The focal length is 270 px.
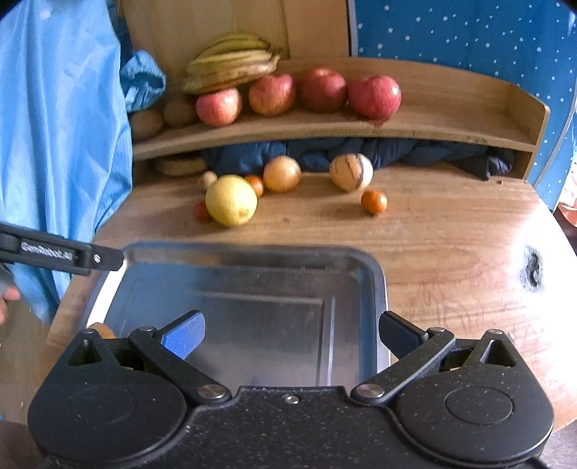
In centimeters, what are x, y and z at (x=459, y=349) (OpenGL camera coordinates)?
(5.8, -3.5, -7.5)

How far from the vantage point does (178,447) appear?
0.121ft

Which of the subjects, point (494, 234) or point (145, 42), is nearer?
point (494, 234)

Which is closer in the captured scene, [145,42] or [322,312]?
[322,312]

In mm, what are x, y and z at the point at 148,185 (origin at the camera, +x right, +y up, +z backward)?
(-237, 105, -396)

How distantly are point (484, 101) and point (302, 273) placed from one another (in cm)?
42.8

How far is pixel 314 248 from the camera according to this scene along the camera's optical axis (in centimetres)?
26.0

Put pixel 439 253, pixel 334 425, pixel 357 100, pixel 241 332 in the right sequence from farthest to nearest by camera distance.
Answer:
pixel 357 100 > pixel 439 253 > pixel 241 332 > pixel 334 425

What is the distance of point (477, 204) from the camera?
11.53 inches

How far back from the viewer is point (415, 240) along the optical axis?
0.269 m

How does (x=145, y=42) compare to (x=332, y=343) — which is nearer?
(x=332, y=343)

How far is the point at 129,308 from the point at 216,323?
0.353ft

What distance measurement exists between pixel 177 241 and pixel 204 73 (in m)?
0.223

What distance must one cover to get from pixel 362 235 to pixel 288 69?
10.53 inches

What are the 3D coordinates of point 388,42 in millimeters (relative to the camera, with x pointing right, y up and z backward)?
(144, 306, -293)

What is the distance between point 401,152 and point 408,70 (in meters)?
0.142

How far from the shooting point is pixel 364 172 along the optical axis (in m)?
0.295

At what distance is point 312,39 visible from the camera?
0.308 meters

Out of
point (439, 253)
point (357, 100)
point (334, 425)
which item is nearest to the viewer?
point (334, 425)

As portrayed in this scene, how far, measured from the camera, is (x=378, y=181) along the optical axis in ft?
1.103

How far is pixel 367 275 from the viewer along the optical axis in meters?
0.240

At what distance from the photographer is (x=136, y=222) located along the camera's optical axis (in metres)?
0.340

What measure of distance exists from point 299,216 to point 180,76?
318 millimetres
